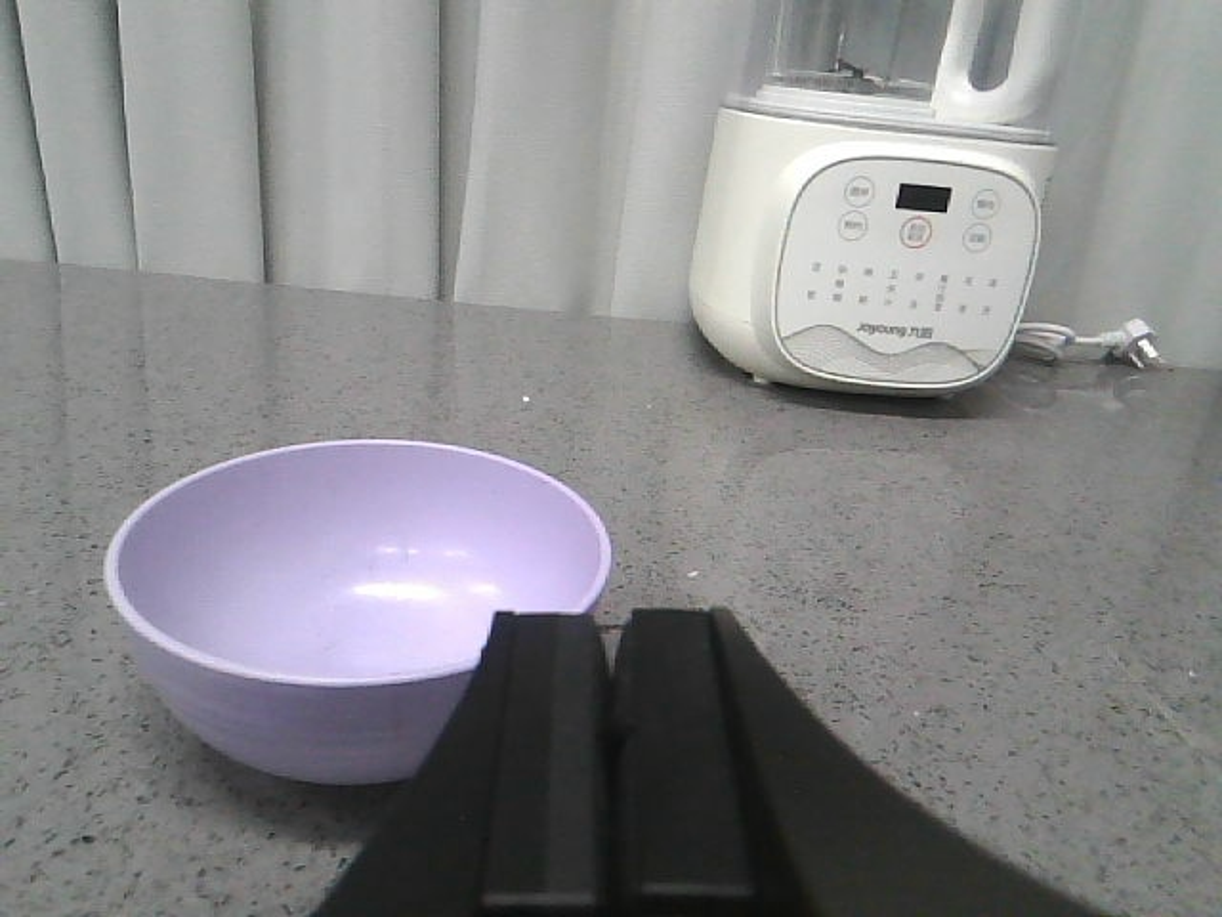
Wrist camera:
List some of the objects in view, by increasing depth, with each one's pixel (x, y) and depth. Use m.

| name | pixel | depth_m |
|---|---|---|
| purple plastic bowl | [312, 612] | 0.306 |
| white blender | [881, 170] | 0.535 |
| white curtain | [522, 153] | 0.709 |

